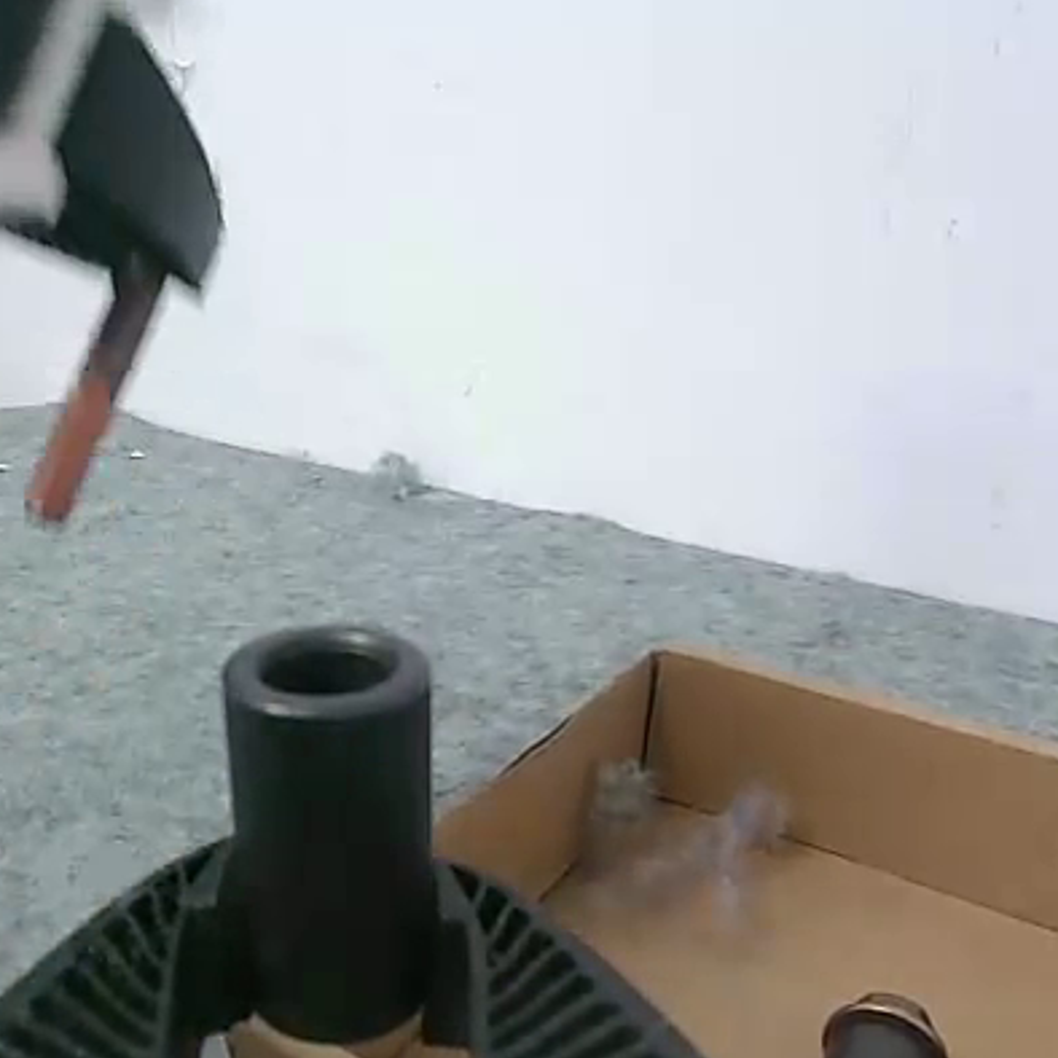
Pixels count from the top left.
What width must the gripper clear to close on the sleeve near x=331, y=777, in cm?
approx. 2 centimeters
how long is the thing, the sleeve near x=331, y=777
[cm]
approx. 4 centimeters
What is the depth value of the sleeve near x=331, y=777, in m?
approx. 0.10 meters
